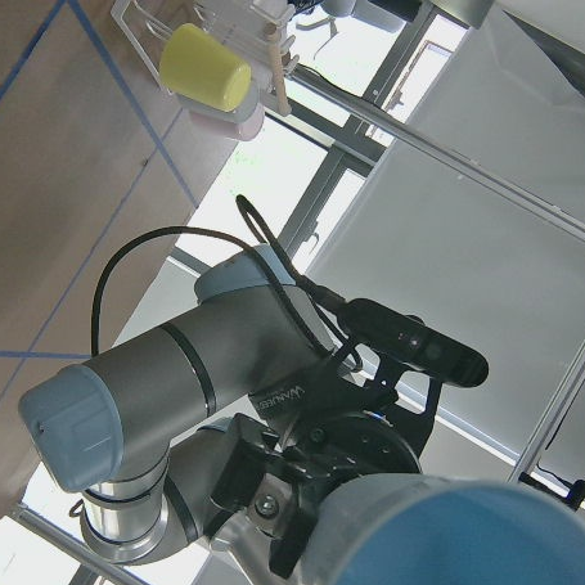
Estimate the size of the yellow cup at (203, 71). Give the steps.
Actual size: about 10.2 cm
Endpoints: (164, 45), (243, 98)
Apparent size = sqrt((243 - 164)^2 + (98 - 45)^2) = 95 px
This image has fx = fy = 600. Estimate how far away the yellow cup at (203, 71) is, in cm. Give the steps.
Depth = focal length * actual size / apparent size = 600 * 10.2 / 95 = 64.4 cm
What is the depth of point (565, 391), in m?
1.288
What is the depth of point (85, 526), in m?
0.534
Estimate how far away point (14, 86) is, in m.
0.576
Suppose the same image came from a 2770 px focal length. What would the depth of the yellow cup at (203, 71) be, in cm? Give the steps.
Depth = focal length * actual size / apparent size = 2770 * 10.2 / 95 = 297.4 cm
